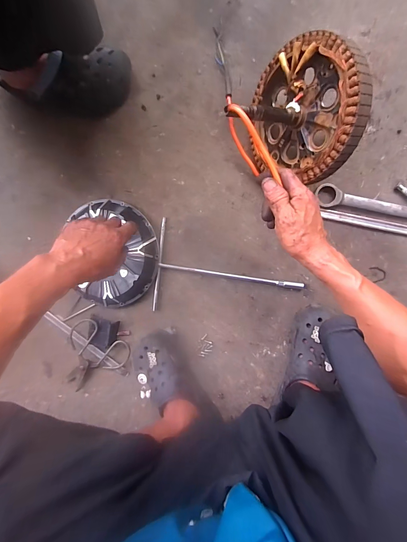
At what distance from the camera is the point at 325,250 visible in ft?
1.148

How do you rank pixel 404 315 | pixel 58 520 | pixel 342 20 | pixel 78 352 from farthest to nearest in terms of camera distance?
pixel 78 352 > pixel 342 20 > pixel 404 315 > pixel 58 520

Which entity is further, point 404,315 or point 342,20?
point 342,20

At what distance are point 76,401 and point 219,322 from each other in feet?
1.273

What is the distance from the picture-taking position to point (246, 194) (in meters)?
0.542

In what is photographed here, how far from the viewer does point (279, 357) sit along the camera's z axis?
0.560 m

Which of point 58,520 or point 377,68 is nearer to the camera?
point 58,520

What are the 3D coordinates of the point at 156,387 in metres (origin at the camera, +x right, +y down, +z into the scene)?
(-0.089, 0.221, 0.536)

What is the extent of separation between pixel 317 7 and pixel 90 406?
90.9 cm

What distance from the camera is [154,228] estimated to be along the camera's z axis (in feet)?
1.895

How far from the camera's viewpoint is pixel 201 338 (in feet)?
1.969

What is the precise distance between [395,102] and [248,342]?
518 mm

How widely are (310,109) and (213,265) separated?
309mm

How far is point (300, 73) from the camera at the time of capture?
0.416 metres

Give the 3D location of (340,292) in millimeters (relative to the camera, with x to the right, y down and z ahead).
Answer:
(163, 26, 337)

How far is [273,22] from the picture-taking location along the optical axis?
0.509 metres

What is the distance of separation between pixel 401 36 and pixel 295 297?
491 mm

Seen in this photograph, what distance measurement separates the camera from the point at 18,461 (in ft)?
0.803

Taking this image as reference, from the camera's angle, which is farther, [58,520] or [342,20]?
[342,20]

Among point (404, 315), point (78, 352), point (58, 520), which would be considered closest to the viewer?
point (58, 520)

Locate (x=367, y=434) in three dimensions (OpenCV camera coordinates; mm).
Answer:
(96, 96, 166)

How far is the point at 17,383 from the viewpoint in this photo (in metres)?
0.699

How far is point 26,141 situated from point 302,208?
0.599 meters
